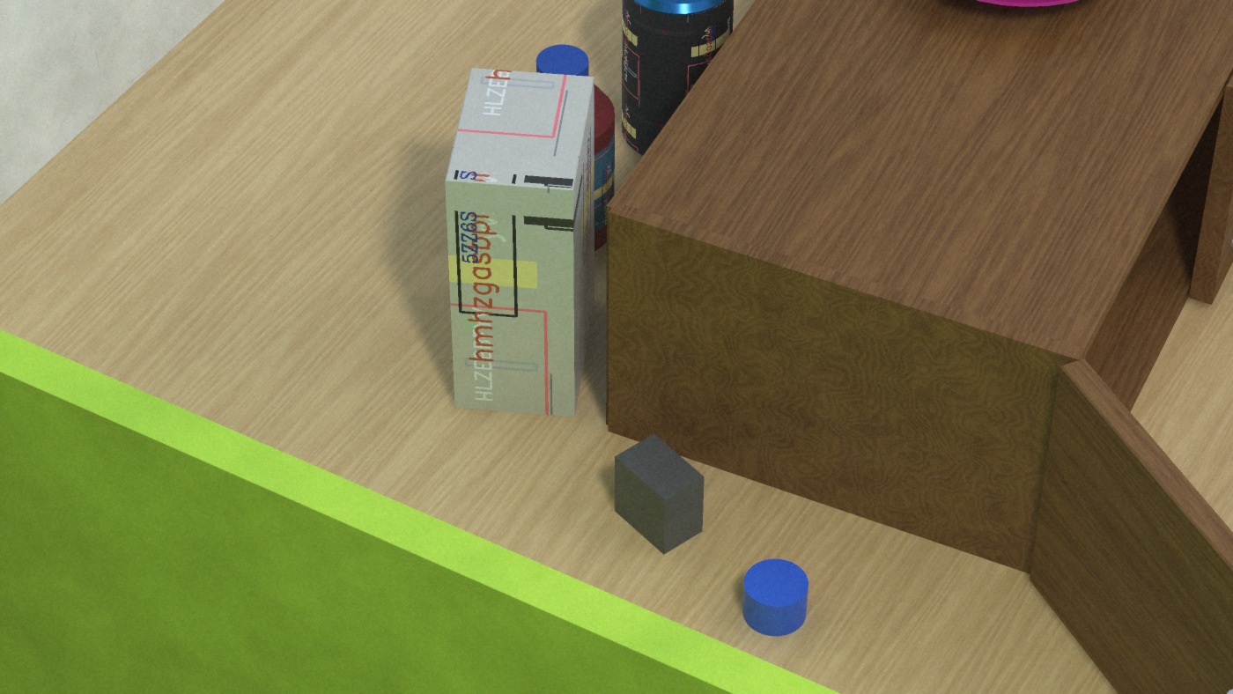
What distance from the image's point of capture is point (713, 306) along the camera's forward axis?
1.658 m

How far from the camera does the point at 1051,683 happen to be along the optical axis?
1.628 m

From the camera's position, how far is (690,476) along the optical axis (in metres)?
1.676

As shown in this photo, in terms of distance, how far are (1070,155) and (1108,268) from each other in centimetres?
9.0

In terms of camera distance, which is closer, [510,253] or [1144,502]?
[1144,502]

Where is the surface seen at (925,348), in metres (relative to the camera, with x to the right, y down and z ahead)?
(0.157, 0.001, 1.610)

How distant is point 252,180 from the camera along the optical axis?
1.913m

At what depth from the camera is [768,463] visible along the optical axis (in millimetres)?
1718

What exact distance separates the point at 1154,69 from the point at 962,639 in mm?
338

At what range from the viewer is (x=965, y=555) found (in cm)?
169.3

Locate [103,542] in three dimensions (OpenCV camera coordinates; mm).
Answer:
(-215, 82, 1326)

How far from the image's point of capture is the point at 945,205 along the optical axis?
1653 mm

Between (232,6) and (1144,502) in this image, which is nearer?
(1144,502)

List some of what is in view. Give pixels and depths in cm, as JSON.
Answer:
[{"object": "cylinder", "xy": [775, 597], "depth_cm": 163.9}]

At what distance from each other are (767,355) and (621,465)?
9.9 cm

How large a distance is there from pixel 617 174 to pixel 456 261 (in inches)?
9.73

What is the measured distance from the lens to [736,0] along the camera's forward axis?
6.709 ft

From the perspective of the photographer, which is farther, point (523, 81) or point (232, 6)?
point (232, 6)
